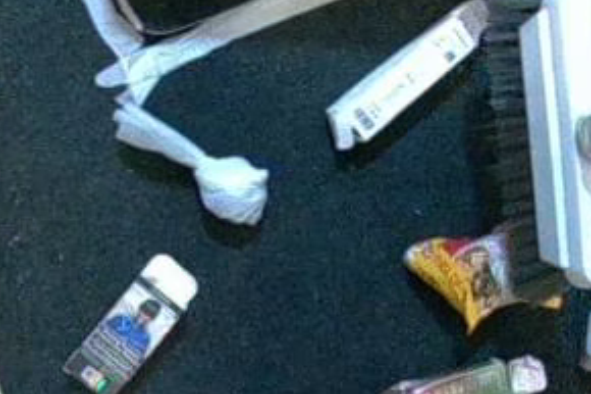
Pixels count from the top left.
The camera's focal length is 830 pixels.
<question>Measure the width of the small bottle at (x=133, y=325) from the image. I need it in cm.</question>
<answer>approx. 4.9 cm</answer>
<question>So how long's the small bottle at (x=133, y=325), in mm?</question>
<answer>approx. 125 mm</answer>
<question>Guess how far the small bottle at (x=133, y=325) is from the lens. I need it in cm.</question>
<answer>approx. 65.9 cm</answer>
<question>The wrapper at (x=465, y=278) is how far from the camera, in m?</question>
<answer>approx. 0.660 m</answer>
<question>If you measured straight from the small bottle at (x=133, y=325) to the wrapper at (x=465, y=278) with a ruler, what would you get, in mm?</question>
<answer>approx. 269 mm</answer>
